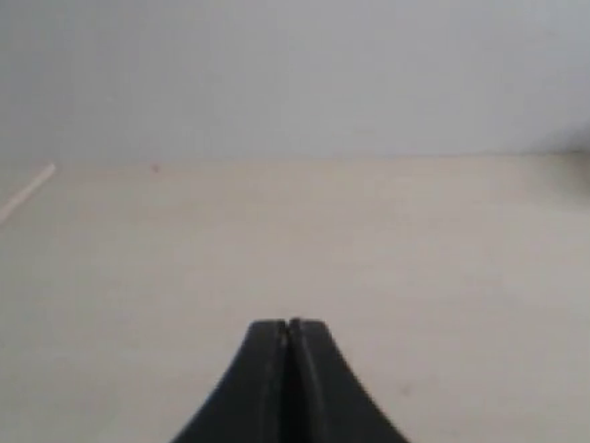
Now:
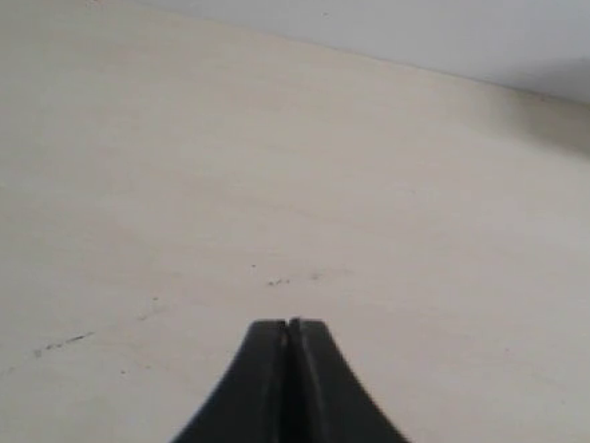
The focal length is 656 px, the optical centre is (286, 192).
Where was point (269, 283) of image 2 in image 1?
hidden
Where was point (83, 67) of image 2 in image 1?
[154, 235]
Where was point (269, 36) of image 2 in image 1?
[317, 162]
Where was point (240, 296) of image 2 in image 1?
hidden
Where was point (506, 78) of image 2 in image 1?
[557, 145]
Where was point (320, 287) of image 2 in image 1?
[416, 405]
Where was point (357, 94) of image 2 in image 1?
[412, 196]
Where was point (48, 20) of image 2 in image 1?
[117, 199]
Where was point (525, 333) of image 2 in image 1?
out of view
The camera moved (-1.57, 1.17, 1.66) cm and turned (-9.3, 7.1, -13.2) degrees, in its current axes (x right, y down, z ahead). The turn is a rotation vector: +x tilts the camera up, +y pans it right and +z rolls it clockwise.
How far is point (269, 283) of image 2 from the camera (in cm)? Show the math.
Same point in image 1: hidden, so can't triangulate
Estimated depth: about 37.5 cm
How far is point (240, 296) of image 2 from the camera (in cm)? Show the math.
Same point in image 1: hidden, so can't triangulate
Estimated depth: about 36.2 cm
